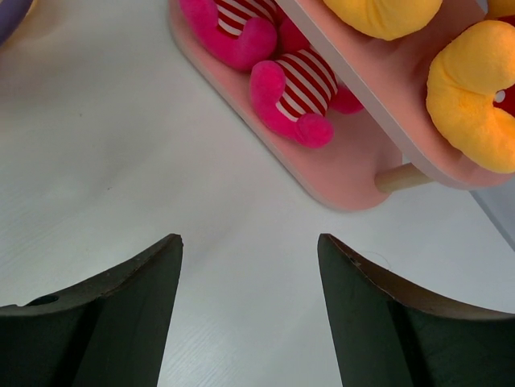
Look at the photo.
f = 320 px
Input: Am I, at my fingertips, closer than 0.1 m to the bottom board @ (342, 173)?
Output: No.
